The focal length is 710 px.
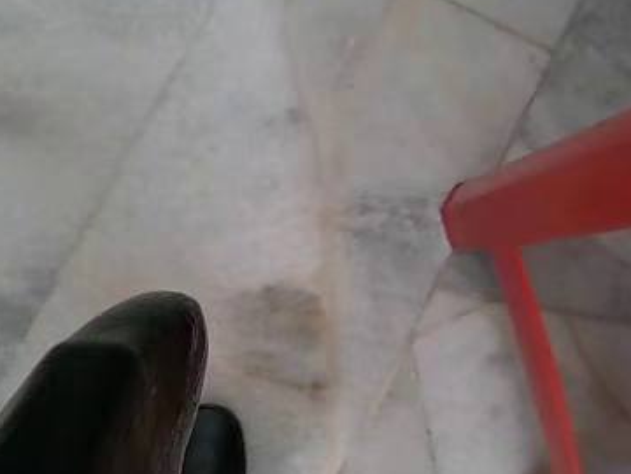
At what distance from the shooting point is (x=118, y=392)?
0.069 m

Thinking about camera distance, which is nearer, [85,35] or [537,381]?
[537,381]

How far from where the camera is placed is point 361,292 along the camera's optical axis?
677 mm

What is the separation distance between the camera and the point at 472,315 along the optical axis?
0.672m

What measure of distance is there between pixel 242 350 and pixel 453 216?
0.232 metres

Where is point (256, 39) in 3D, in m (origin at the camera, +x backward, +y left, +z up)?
(-0.703, 0.057, 0.190)

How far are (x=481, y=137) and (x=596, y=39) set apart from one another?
6.17 inches

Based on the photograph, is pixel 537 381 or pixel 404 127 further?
pixel 404 127

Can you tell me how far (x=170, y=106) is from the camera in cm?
69.4

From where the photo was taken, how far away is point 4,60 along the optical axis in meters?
0.695

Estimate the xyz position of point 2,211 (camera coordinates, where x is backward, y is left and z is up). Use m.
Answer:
(-0.678, 0.296, 0.023)

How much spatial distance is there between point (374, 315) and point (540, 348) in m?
0.170

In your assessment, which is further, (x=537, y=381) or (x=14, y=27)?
(x=14, y=27)

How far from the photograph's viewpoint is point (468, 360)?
66.7 cm

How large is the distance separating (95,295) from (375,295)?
0.266 m

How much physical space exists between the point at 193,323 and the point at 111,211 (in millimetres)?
602

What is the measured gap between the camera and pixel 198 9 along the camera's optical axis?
27.75 inches

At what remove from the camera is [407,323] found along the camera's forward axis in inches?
26.50

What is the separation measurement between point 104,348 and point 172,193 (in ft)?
2.040

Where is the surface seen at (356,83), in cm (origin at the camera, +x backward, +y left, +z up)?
(-70.1, -4.0, 14.8)

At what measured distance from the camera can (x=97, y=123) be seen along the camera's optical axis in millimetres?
690
